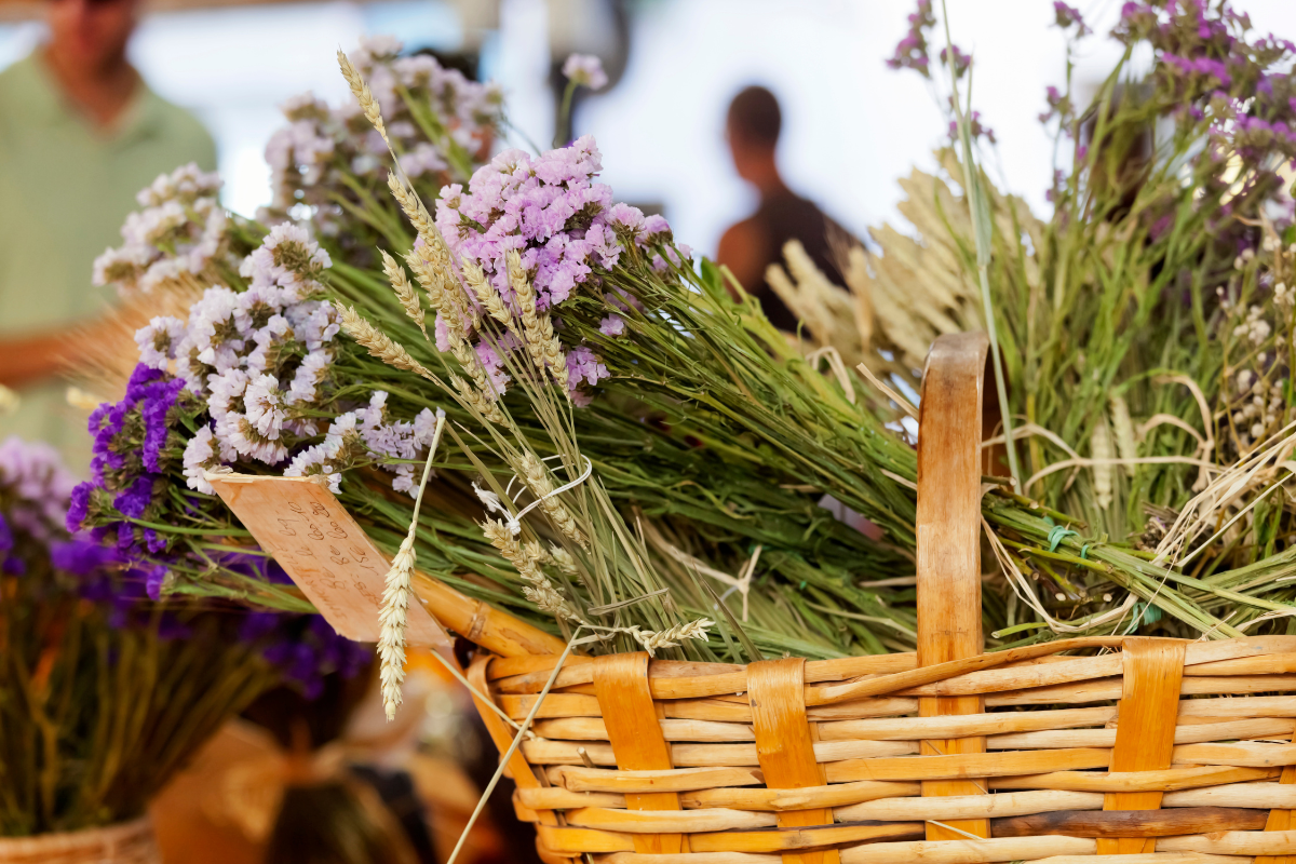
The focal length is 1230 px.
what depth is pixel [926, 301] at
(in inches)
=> 33.2 in
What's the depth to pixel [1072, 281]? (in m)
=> 0.807 m
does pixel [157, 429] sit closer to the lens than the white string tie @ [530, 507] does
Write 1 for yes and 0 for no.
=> 0
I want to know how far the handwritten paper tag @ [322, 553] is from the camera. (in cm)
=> 63.7 cm
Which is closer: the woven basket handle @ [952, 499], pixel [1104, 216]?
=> The woven basket handle @ [952, 499]
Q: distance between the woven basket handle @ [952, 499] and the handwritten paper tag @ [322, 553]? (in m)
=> 0.320 m
